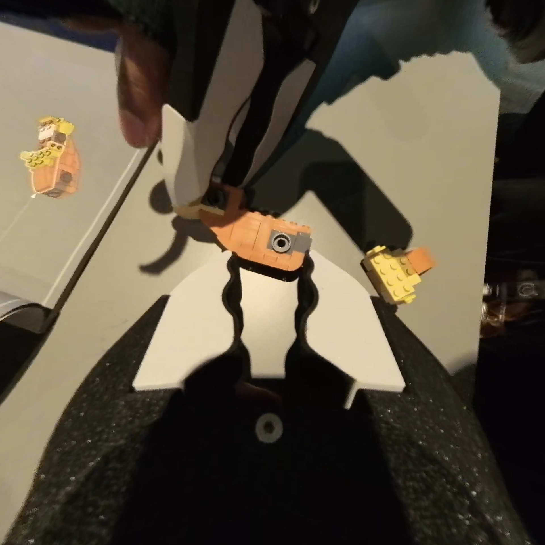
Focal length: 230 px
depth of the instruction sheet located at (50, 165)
~0.163 metres.
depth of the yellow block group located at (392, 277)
~0.149 metres.
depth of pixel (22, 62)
~0.187 metres.
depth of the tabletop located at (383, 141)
~0.193 metres.
